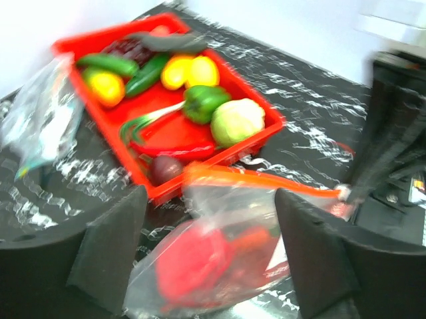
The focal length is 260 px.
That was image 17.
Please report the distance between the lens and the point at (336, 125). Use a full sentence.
Measured from the camera, the point at (336, 125) is 60.6cm away.

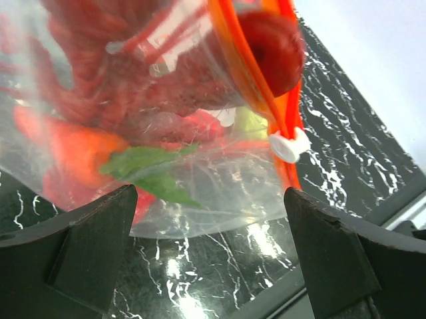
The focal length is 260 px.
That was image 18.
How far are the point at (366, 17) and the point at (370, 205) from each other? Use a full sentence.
The 3D distance between the point at (366, 17) and the point at (370, 205) comes to 47.6cm.

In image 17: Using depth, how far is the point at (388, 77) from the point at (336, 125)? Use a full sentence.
The point at (388, 77) and the point at (336, 125) are 43.5cm apart.

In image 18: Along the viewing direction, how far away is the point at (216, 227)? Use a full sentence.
The distance from the camera to the point at (216, 227) is 41.1cm.

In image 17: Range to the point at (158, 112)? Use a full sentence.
The image puts the point at (158, 112) at a depth of 53.6cm.

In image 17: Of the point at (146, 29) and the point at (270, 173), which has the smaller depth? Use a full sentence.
Between the point at (146, 29) and the point at (270, 173), the one closer to the camera is the point at (270, 173).

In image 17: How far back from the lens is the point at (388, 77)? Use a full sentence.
The distance from the camera to the point at (388, 77) comes out to 19.8cm.

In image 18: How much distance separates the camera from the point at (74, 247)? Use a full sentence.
The depth at the point at (74, 247) is 8.5cm.

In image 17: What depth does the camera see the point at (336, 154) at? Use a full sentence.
The point at (336, 154) has a depth from the camera of 55.8cm.

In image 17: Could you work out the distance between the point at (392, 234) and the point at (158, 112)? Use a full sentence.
The real-world distance between the point at (392, 234) and the point at (158, 112) is approximately 50.3cm.

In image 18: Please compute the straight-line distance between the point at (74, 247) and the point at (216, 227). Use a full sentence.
The straight-line distance between the point at (74, 247) and the point at (216, 227) is 33.8cm.

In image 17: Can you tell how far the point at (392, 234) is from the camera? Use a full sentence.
The point at (392, 234) sits 46.6cm from the camera.

